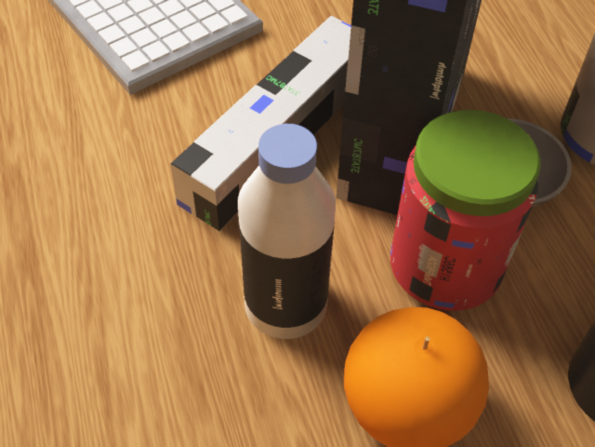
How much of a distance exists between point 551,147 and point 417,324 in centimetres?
22.4

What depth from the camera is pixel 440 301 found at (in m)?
0.540

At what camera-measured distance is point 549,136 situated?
2.011ft

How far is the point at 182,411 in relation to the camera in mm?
509

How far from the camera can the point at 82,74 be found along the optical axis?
679mm

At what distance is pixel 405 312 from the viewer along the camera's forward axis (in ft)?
1.556

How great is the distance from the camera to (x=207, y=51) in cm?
68.5

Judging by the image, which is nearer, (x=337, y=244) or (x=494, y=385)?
(x=494, y=385)

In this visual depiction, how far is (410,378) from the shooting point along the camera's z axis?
0.444 metres

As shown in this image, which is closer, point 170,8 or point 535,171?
point 535,171

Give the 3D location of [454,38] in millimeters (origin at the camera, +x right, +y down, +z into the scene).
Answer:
(86, -102, 460)

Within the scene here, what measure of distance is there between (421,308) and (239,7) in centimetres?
34.3

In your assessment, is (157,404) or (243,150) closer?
(157,404)

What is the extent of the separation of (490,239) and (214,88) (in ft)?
0.937

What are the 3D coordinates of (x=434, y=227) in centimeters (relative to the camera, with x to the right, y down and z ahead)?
(8.0, 0.2, 48.6)

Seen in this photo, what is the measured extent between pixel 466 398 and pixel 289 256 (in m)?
0.122

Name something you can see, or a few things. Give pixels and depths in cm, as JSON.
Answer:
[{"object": "box", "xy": [270, 103], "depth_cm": 59.7}, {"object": "jar", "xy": [463, 208], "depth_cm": 46.5}]

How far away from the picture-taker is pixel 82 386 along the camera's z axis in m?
0.518
